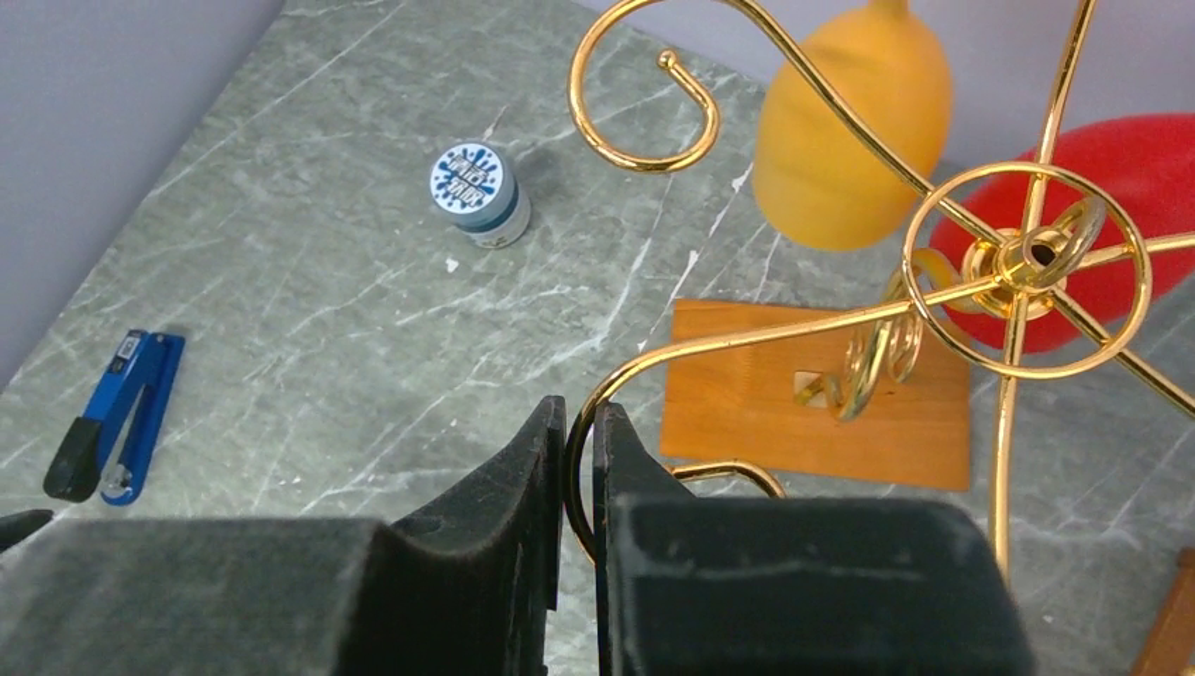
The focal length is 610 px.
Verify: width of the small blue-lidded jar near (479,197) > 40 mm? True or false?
true
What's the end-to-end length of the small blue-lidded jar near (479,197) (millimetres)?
87 mm
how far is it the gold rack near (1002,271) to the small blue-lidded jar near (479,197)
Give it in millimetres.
373 mm
